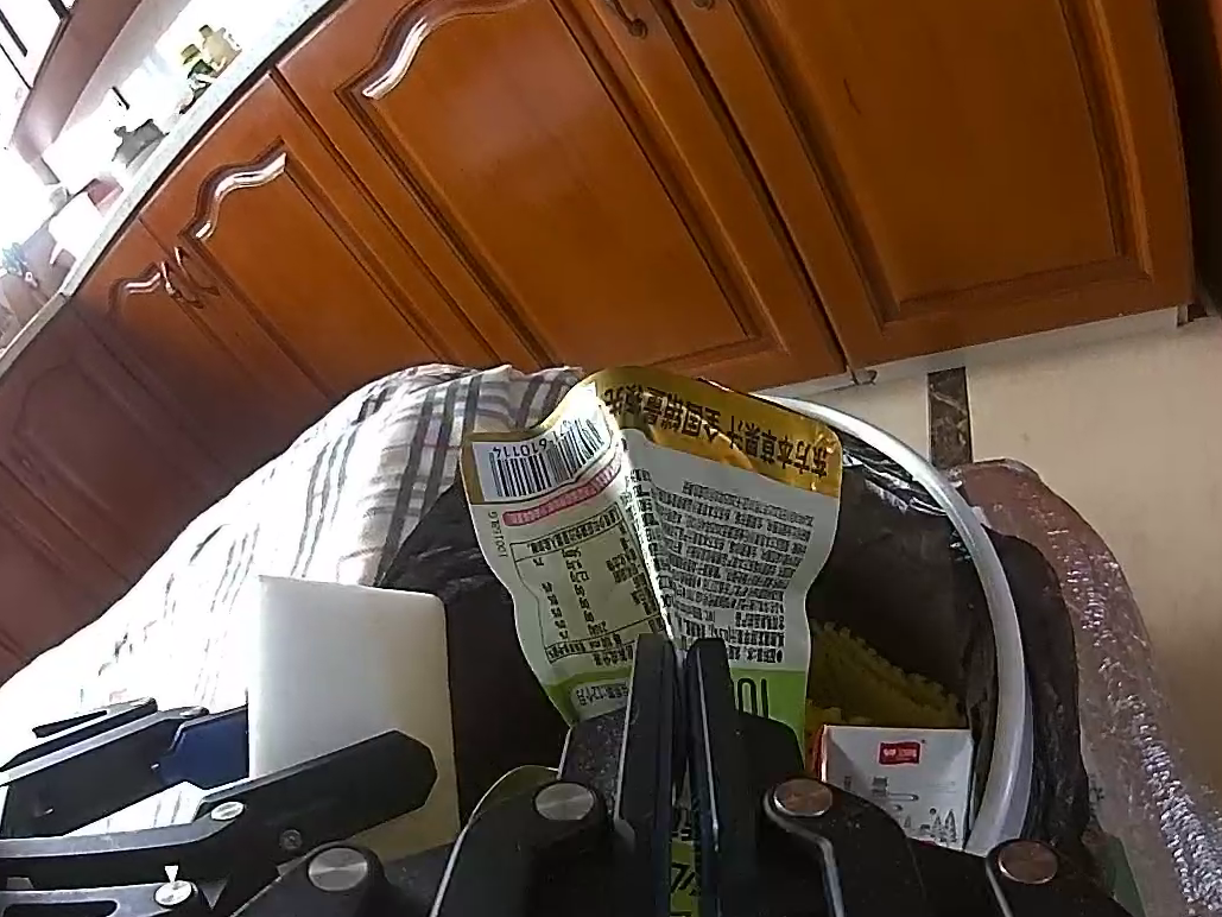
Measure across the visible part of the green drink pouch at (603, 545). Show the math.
Real size ~ 6.9 cm
Endpoints: (477, 534), (822, 564)
Apparent size = sqrt((822 - 477)**2 + (564 - 534)**2) = 346 px
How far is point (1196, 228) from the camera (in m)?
0.672
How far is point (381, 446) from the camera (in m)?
0.363
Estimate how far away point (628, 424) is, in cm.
13.9
